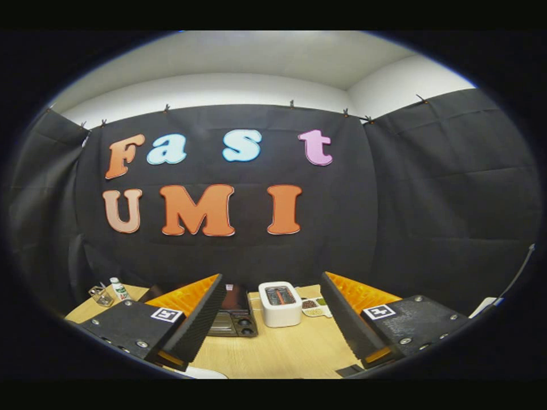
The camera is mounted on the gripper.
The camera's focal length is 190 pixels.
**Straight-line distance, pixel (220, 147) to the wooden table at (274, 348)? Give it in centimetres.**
approx 100.7 centimetres

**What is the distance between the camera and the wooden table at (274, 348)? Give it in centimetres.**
39.7 centimetres, roughly.

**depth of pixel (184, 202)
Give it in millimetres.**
Maybe 847 millimetres.

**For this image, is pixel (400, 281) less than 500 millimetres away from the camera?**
no

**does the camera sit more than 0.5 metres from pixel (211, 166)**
yes

